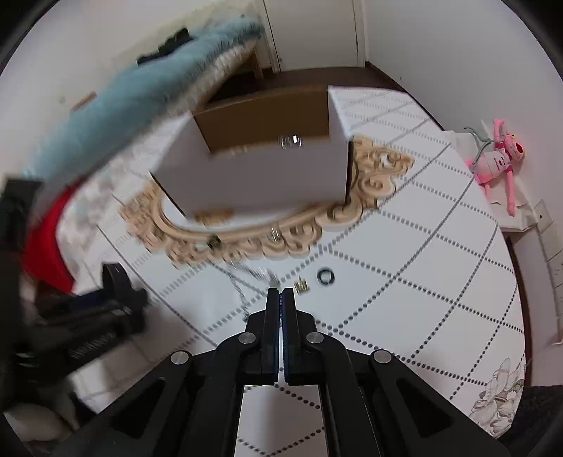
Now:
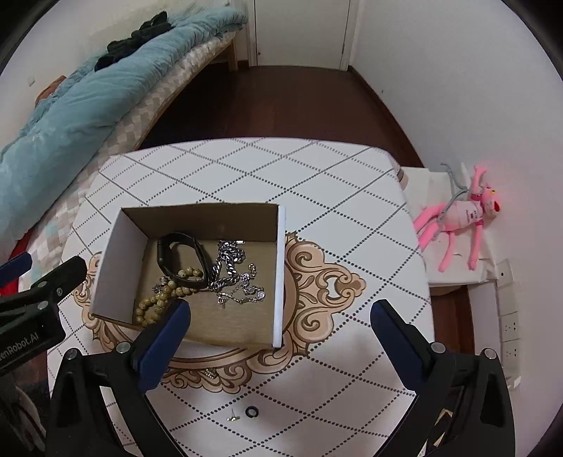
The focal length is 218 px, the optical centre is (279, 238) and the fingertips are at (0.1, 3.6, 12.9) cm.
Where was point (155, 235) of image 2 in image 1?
[217, 145]
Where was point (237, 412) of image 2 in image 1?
[307, 280]
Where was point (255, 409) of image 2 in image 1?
[329, 272]
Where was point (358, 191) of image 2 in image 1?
[389, 112]
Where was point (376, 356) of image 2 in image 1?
[449, 209]
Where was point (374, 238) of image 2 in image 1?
[411, 135]
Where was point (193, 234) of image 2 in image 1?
[254, 135]
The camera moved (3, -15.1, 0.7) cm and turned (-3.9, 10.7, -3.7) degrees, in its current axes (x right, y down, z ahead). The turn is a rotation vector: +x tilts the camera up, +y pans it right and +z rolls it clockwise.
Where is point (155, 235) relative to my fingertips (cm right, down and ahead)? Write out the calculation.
In image 1: (217, 145)
Lens distortion: too large to triangulate
Depth by eye ~ 23.3 cm
Right of the camera ~ -15.1 cm
Down from the camera ~ -0.4 cm
Offset = (right, down, depth) - fingertips = (-15.1, -0.4, 23.3) - (0.1, 3.6, 12.9) = (-15.2, -4.0, 10.4) cm
Between the fingers? no
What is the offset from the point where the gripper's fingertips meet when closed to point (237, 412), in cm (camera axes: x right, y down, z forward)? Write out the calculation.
In image 1: (307, 280)
Lens distortion: too large to triangulate
Depth by eye ~ 16.1 cm
Right of the camera ~ -4.2 cm
Down from the camera ~ 17.2 cm
Offset = (right, down, depth) - fingertips = (-4.2, 17.2, 16.1) - (0.1, 3.6, 12.9) = (-4.3, 13.6, 3.2) cm
Between the fingers? no
